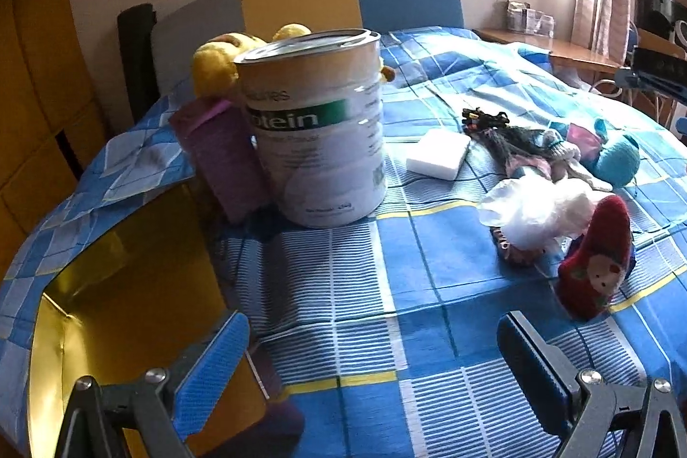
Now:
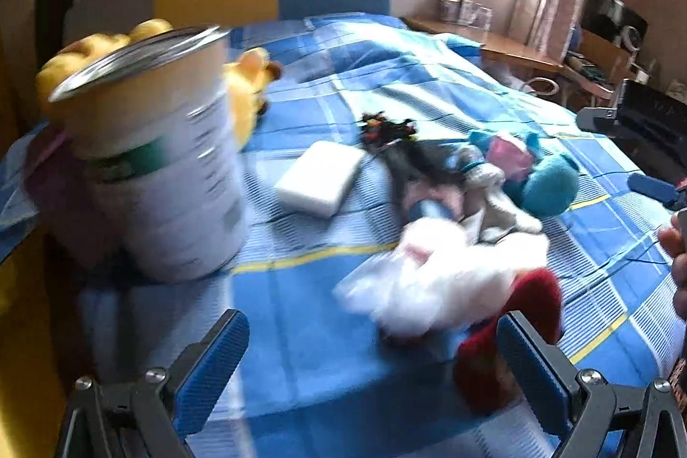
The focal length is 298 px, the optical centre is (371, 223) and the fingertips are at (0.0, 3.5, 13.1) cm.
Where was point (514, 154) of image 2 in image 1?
[587, 137]
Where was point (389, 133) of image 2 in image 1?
[486, 124]
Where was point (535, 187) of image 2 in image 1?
[605, 161]
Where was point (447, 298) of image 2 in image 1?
[553, 211]
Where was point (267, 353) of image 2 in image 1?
[415, 271]
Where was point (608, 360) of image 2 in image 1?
[673, 298]
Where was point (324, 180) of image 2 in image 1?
[445, 152]
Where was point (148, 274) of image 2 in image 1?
[297, 221]
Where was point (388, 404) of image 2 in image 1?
[509, 309]
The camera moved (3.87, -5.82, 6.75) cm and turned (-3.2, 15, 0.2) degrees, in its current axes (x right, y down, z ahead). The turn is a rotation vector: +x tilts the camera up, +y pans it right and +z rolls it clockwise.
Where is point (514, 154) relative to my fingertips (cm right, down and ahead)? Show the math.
In image 1: (587, 137)
Lens distortion: too large to triangulate
Depth by eye: about 29.9 cm
Right of the camera: about 15.9 cm
Down from the camera: about -7.8 cm
Offset = (right, down, depth) - fingertips = (15.9, -7.8, 29.9) - (0.0, 3.5, 13.1) = (15.9, -11.3, 16.8) cm
Would the fingertips close on that exact spot? no
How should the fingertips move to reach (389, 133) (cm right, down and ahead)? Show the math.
In image 1: (486, 124)
Lens distortion: too large to triangulate
Depth by eye: about 32.7 cm
Right of the camera: about 1.9 cm
Down from the camera: about -10.2 cm
Offset = (right, down, depth) - fingertips = (1.9, -10.2, 32.7) - (0.0, 3.5, 13.1) = (1.9, -13.7, 19.6) cm
Would the fingertips close on that exact spot? no
